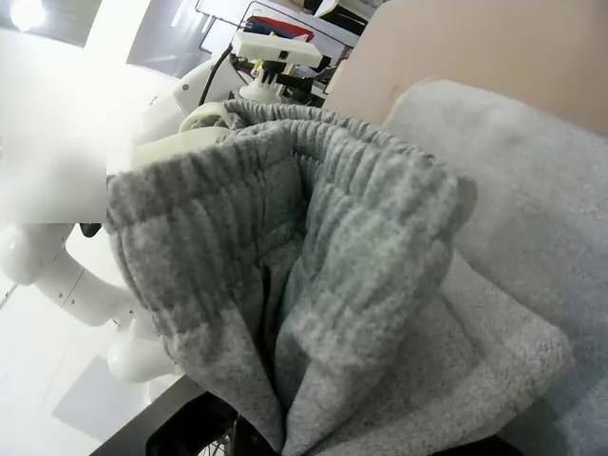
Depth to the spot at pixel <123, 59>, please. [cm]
310.7cm
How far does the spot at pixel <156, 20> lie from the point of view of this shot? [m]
3.160m
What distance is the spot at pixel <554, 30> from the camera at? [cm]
15.5cm
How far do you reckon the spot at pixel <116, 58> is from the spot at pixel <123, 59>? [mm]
95mm
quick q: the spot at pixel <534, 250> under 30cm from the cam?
yes
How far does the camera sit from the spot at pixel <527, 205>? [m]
0.156m
